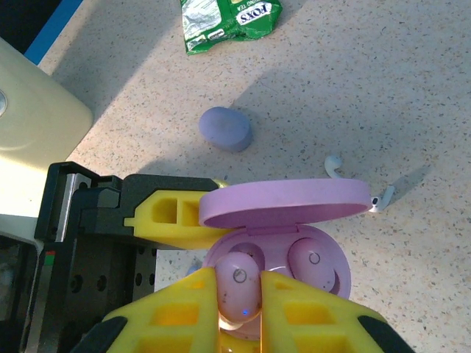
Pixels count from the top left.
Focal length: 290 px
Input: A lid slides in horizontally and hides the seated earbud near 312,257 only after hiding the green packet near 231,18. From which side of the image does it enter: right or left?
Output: Left.
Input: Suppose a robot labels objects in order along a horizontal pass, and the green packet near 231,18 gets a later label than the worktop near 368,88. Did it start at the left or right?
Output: Right.
